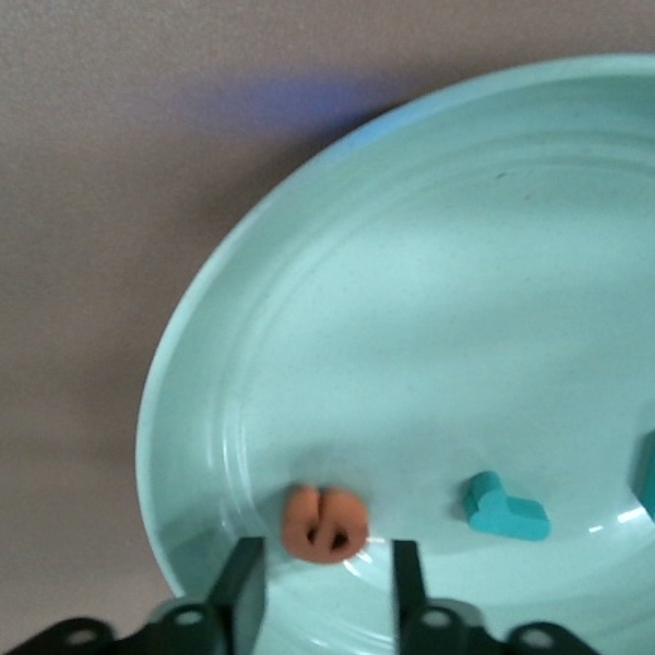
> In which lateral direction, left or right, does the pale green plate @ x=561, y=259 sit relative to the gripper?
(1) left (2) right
(2)
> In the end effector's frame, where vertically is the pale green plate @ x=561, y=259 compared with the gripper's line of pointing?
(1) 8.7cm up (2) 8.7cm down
(1)
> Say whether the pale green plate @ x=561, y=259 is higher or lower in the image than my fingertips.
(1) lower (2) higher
(2)
